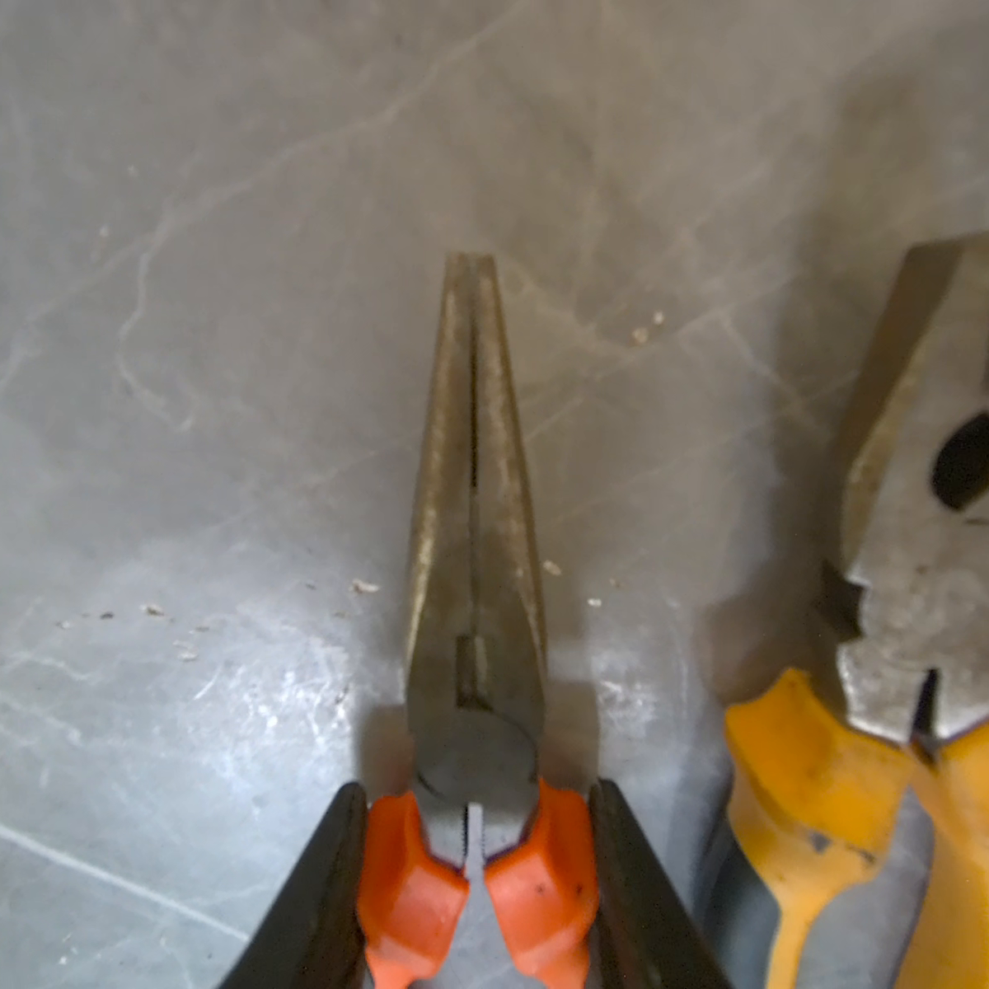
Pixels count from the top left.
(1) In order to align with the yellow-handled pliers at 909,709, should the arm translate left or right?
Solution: right
